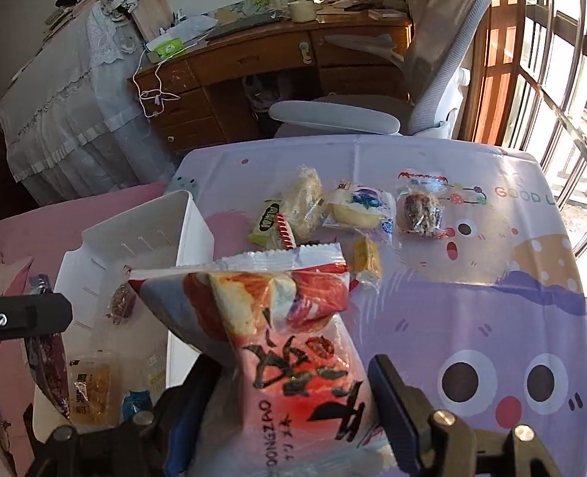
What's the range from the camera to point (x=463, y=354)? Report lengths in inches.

Approximately 9.6 in.

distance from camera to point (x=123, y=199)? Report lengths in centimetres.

About 77.4 cm from the camera.

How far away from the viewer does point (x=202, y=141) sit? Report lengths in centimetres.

Roughly 138.4 cm.

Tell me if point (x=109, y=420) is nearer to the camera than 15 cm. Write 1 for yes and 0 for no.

0

